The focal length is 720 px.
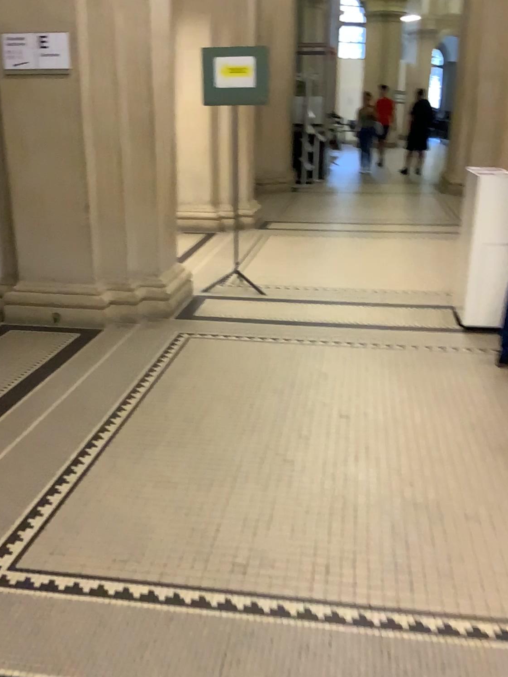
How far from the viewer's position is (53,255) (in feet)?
16.0

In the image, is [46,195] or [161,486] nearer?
[161,486]

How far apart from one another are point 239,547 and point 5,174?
356 cm

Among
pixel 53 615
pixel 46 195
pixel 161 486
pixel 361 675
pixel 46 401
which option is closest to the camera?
pixel 361 675

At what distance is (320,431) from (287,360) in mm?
984

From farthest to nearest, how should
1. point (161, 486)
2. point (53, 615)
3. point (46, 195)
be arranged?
point (46, 195) > point (161, 486) > point (53, 615)

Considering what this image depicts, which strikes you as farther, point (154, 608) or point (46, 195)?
point (46, 195)

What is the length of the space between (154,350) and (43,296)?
110 centimetres

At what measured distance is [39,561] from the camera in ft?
7.72

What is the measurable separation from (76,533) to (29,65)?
3.24 m

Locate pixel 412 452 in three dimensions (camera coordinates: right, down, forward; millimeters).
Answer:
(696, 500, 3172)

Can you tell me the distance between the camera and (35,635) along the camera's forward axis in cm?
201

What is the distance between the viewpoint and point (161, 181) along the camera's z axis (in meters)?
4.91

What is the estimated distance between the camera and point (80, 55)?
14.8 ft

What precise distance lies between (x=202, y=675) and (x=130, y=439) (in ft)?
4.93

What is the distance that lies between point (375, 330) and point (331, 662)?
3140 millimetres

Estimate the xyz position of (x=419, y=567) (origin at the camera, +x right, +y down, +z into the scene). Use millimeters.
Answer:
(543, 752, 2361)

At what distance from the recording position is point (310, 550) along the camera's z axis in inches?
96.1

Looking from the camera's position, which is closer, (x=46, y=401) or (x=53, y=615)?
(x=53, y=615)

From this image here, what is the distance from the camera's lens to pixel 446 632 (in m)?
2.07

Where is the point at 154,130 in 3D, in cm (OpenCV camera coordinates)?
(-65, -137, 477)

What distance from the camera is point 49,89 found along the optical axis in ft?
14.8

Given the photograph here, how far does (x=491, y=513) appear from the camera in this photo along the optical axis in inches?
106
